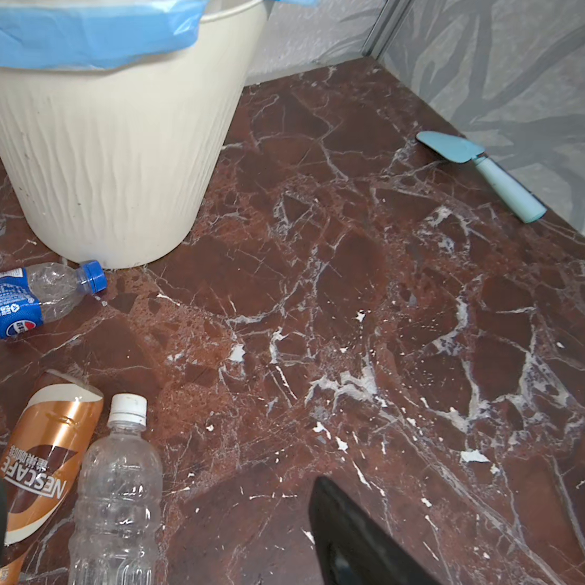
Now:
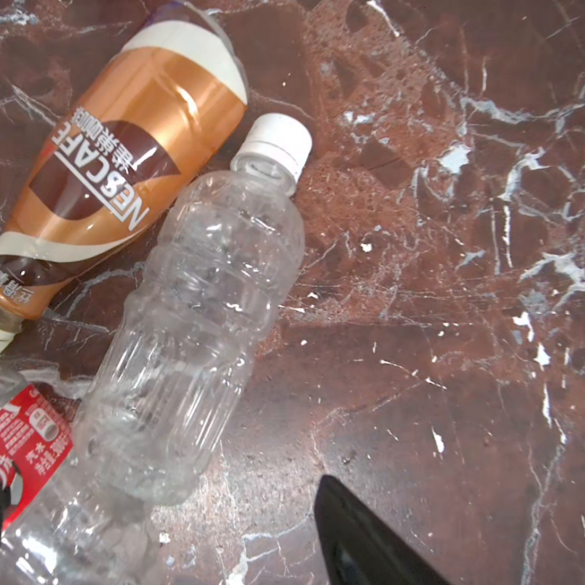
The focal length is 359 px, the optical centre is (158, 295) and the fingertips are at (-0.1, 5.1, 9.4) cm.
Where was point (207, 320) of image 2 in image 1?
[114, 537]
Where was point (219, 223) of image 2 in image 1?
[103, 476]
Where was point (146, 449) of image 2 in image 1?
out of view
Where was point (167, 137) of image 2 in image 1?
[62, 441]
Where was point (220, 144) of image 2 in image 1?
[95, 424]
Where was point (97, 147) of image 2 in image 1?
[27, 466]
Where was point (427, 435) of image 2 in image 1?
[301, 536]
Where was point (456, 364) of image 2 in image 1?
[295, 476]
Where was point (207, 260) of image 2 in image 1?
[102, 501]
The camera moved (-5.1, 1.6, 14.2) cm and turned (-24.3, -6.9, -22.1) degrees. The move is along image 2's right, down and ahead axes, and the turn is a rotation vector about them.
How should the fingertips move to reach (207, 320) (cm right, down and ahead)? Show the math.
Match in image 1: (114, 537)
Lens distortion: small, but non-square pixels can throw off triangulation
Depth ~ 13.8 cm
Right of the camera = (x - centre x) * depth / focal length = (207 - 158) * 13.8 / 359 = 1.9 cm
Down from the camera = (y - centre y) * depth / focal length = (320 - 295) * 13.8 / 359 = 1.0 cm
Offset = (right, down, depth) - fingertips = (1.9, 1.0, 13.8) - (-0.1, 5.1, 9.4) = (2.0, -4.1, 4.4) cm
Between the fingers? no
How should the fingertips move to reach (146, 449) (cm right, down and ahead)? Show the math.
Match in image 1: out of view, so can't triangulate
Depth ~ 13.2 cm
Right of the camera ~ -0.4 cm
Down from the camera ~ 5.3 cm
Offset = (right, down, depth) - fingertips = (-0.4, 5.3, 13.2) - (-0.1, 5.1, 9.4) = (-0.3, 0.2, 3.8) cm
Between the fingers? no
